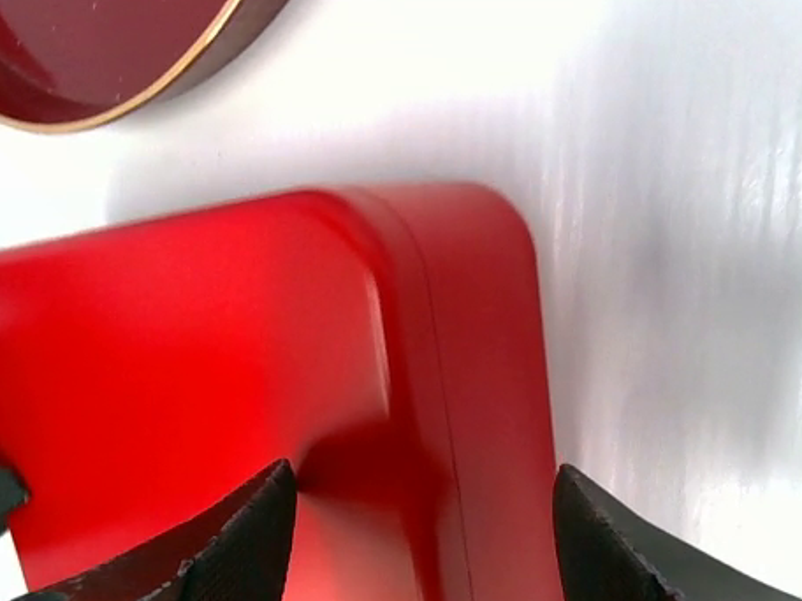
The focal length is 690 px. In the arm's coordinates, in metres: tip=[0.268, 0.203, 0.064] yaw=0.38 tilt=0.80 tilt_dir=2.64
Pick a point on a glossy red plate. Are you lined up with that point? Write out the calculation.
Glossy red plate: pixel (48, 51)
Where the gripper would land if it went straight down: (422, 477)
Error right in the image: about -0.198 m
Error up in the image: about 0.110 m
Image right, in the arm's axes = (cos(yaw), sin(yaw)) = (cos(0.38), sin(0.38)) = (0.929, 0.371)
Image up, in the arm's axes = (-sin(yaw), cos(yaw)) = (-0.371, 0.929)
Move = error right * image right + error up * image up = -0.198 * (0.929, 0.371) + 0.110 * (-0.371, 0.929) = (-0.225, 0.029) m
Target = tip + move = (0.268, 0.203) + (-0.225, 0.029) = (0.043, 0.232) m
Distance to move = sqrt((-0.225)^2 + 0.029^2) = 0.227 m
Lined up (within 0.02 m)? 0.227 >= 0.02, so no
